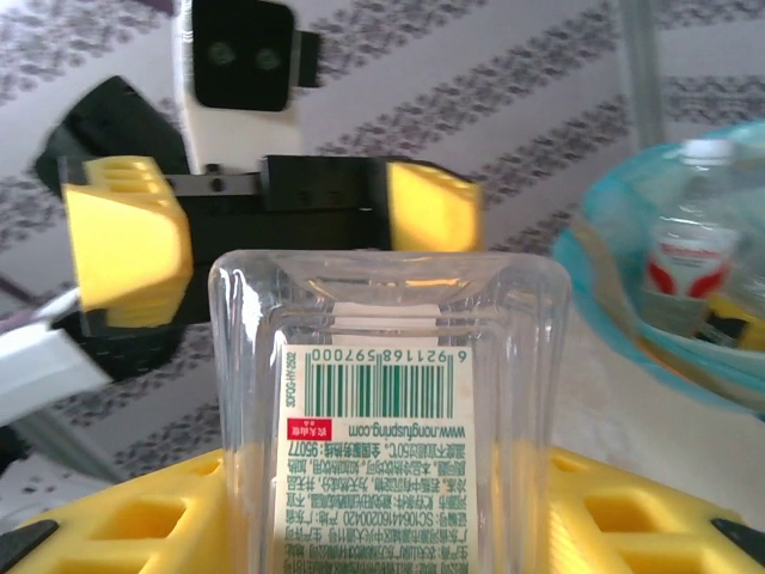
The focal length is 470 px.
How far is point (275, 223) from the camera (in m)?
0.20
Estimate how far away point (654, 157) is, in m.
0.38
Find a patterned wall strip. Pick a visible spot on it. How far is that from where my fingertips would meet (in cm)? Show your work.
Where the fingertips would meet: at (385, 469), depth: about 9.3 cm
Patterned wall strip: at (510, 77), depth: about 66.4 cm
Forward = object depth - fingertip depth = 66.4 - 9.3 = 57.1 cm
Right of the fingertips: about 18.2 cm
Down from the fingertips: about -34.1 cm
Distance = sqrt(forward^2 + right^2 + down^2) = sqrt(57.1^2 + 18.2^2 + (-34.1)^2) = 69.0 cm
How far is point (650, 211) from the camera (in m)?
0.39
